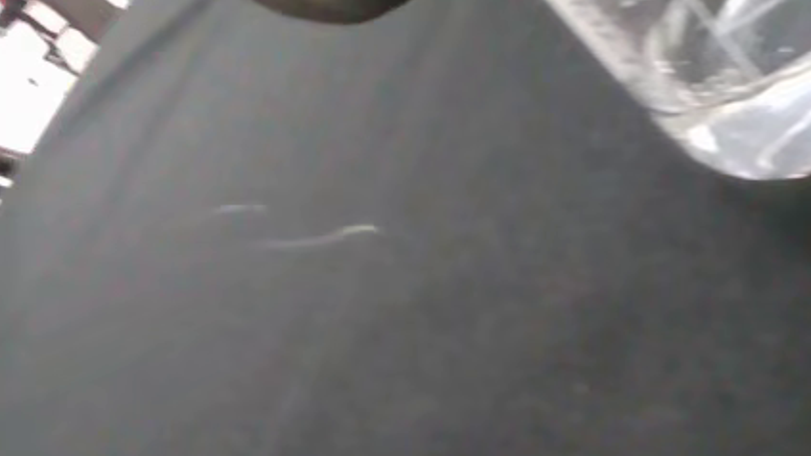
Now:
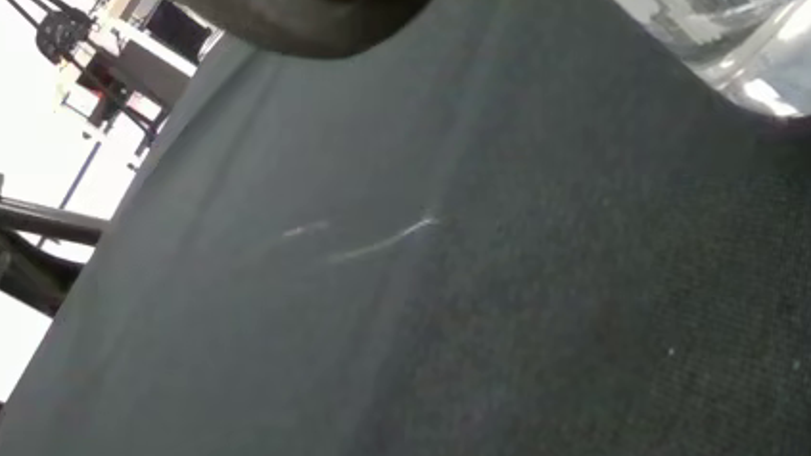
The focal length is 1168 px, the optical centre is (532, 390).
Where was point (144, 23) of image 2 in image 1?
out of view
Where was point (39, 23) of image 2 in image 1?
out of view
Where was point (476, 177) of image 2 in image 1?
[422, 188]
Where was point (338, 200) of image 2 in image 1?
[281, 184]
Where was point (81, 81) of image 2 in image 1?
out of view
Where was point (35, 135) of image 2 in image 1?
out of view
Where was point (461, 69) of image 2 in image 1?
[409, 78]
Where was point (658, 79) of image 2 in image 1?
[595, 131]
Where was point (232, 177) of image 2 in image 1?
[165, 137]
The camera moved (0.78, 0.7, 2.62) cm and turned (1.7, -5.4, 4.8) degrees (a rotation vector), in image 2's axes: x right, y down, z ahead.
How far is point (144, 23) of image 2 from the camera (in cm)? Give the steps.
Match in image 1: out of view, so can't triangulate
Estimated depth ≈ 495.8 cm
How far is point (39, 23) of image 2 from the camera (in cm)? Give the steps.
Match in image 1: out of view, so can't triangulate
Estimated depth ≈ 507.0 cm
